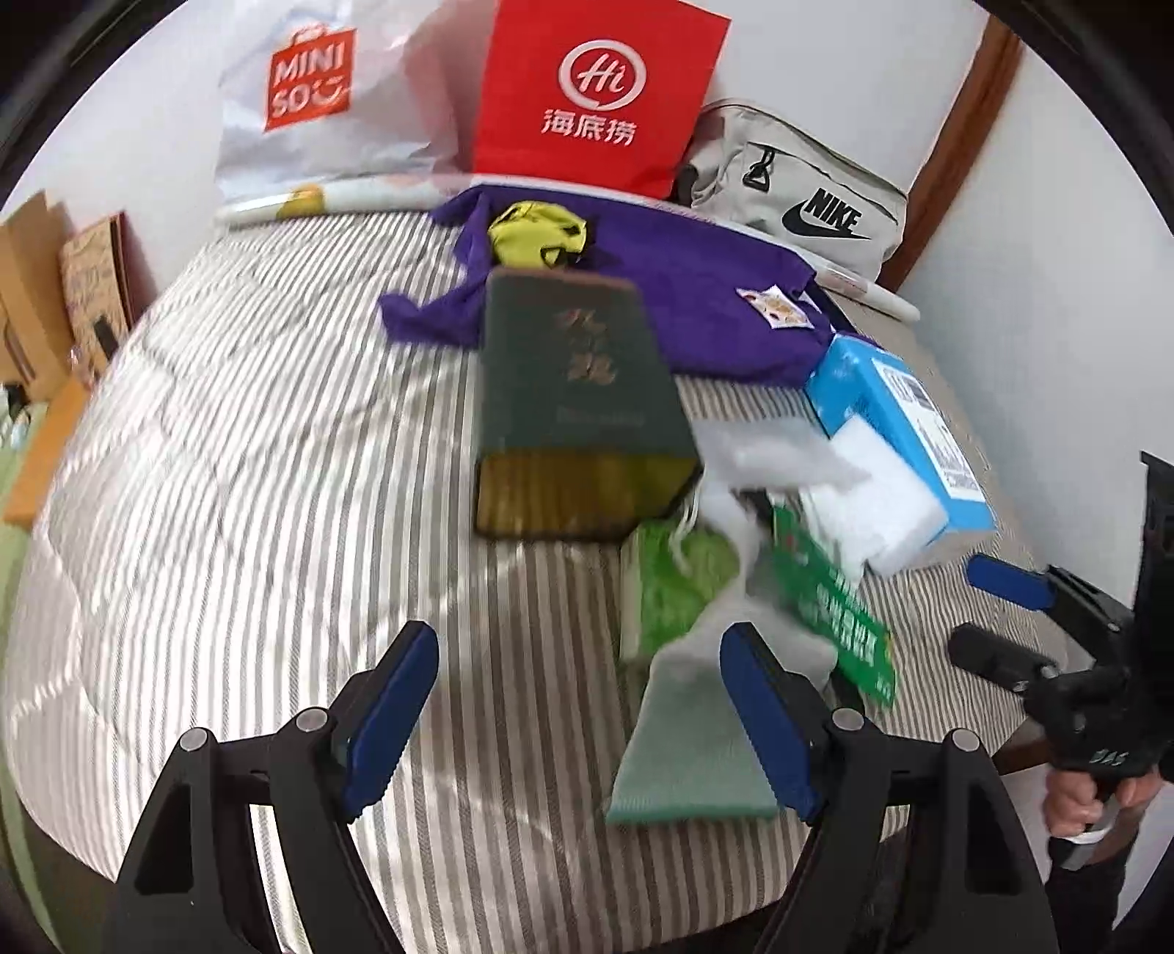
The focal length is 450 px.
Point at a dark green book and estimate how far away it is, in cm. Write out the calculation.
Pixel: (580, 390)
Edge pixels: (480, 403), (683, 409)
Apparent span = √((683 - 480)² + (409 - 403)²) = 203 px
Real span ≈ 7.4 cm
Distance = focal length × real span / apparent span = 450 × 7.4 / 203 = 16.4 cm
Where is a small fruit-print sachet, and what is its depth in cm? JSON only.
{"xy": [777, 305], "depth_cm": 35.7}
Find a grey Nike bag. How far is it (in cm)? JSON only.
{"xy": [799, 199], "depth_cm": 39.1}
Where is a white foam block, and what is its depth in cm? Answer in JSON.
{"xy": [880, 514], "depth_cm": 19.2}
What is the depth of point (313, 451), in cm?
18.9
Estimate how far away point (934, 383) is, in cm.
43.5
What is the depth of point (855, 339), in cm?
26.2
